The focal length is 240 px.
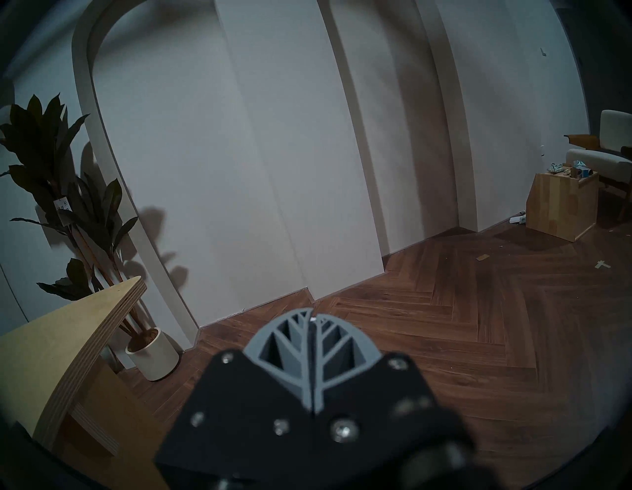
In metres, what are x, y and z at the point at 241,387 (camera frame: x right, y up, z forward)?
(-0.022, -0.044, 0.070)

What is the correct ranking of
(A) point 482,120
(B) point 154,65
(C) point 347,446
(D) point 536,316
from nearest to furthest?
(C) point 347,446 → (D) point 536,316 → (B) point 154,65 → (A) point 482,120

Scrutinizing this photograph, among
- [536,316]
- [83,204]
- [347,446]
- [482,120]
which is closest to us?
[347,446]

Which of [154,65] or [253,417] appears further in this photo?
[154,65]

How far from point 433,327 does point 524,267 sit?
0.666 m

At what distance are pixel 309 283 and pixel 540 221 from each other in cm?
156.1

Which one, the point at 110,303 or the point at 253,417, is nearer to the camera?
the point at 253,417

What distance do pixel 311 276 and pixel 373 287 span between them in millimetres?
370

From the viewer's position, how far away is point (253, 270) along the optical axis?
1.535m

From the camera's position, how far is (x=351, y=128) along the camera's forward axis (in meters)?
1.243

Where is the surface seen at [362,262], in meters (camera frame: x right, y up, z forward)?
(0.310, -0.111, 1.488)

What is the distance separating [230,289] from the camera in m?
1.537

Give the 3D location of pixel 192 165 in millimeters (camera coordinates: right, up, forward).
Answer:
(-670, 444, 1280)

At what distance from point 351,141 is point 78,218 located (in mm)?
1402

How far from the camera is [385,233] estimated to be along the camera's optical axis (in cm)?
168.1

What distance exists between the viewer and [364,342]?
0.088 m

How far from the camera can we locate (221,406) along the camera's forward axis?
6.3 centimetres

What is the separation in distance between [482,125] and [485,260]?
35.20 inches

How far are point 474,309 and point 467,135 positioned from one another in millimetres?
1109

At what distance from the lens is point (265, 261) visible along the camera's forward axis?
1.535 metres

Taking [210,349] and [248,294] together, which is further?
[248,294]

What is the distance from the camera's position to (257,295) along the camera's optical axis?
1590 millimetres

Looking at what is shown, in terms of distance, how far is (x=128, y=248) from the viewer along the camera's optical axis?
1.152m
